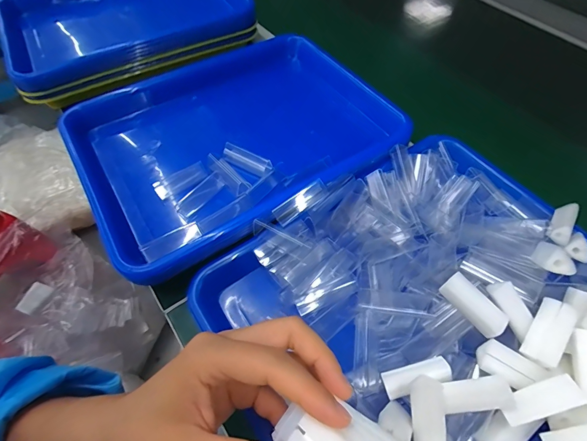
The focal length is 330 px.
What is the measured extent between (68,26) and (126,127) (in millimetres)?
257

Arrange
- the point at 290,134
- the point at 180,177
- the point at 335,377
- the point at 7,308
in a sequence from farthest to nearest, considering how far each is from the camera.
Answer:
the point at 7,308 > the point at 290,134 > the point at 180,177 > the point at 335,377

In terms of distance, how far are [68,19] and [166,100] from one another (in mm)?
251

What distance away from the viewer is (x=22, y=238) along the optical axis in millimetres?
644

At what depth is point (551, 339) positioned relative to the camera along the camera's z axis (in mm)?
220

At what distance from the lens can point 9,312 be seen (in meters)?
0.65

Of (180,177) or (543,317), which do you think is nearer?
(543,317)

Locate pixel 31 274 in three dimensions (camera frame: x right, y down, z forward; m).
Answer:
(-0.562, 0.116, 0.713)

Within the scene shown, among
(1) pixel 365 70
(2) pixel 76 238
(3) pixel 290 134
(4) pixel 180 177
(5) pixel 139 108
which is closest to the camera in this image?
(4) pixel 180 177

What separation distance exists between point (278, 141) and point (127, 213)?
24.2cm

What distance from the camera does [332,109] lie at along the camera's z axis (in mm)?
495

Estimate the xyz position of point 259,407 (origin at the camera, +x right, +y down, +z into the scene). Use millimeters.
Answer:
(-21, 116, 207)

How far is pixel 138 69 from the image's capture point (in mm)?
443

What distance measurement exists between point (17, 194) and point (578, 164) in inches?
88.17

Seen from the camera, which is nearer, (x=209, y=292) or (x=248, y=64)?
(x=209, y=292)

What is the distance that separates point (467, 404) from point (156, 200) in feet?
1.02

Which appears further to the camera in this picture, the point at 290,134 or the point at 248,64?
the point at 290,134

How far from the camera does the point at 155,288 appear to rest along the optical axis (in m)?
0.29

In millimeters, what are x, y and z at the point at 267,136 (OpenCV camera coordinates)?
(-39, -123, 487)

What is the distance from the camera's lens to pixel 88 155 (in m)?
0.38

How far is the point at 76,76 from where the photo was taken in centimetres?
40.0

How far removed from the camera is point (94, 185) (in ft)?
1.23

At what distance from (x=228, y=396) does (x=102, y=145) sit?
1.098 ft
